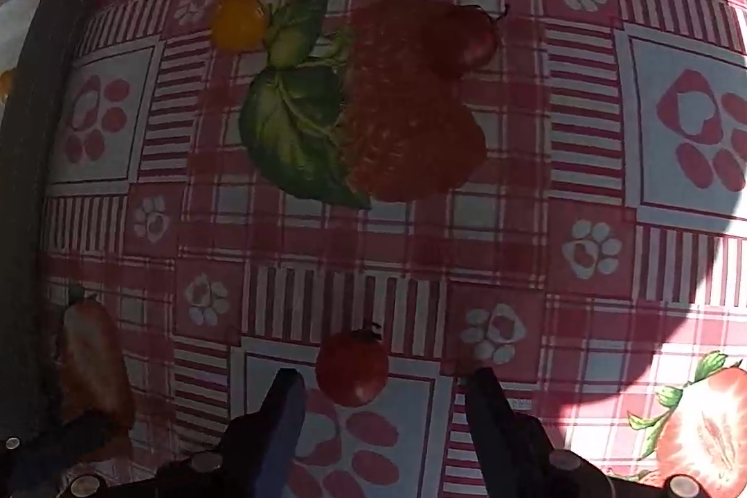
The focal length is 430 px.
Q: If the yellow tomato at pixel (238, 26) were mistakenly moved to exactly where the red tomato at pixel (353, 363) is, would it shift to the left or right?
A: right
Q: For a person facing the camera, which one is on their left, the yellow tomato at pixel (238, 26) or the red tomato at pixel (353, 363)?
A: the red tomato
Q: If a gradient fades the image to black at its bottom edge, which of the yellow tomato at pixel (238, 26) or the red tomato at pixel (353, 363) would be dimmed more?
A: the red tomato
